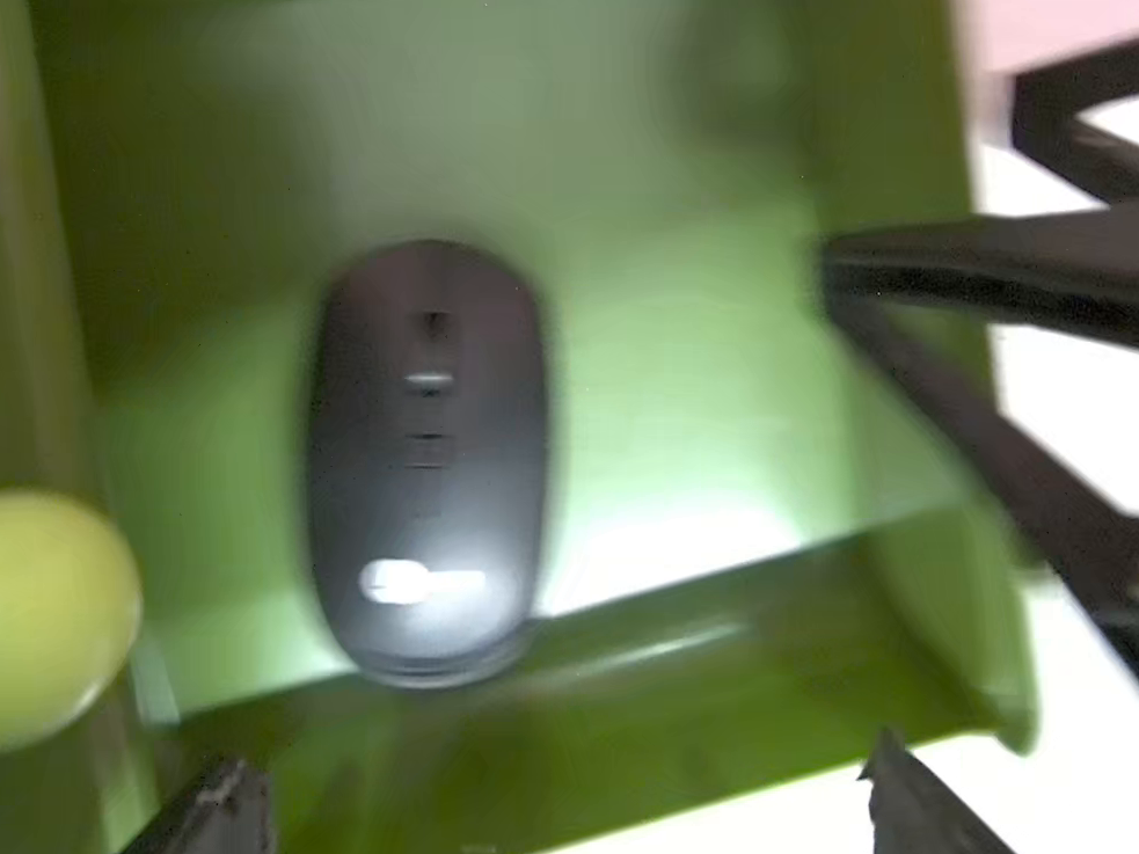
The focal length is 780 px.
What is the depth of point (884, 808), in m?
0.090
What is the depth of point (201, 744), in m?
0.194
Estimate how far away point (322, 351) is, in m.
0.188
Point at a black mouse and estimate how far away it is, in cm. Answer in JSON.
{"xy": [432, 415], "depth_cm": 18.2}
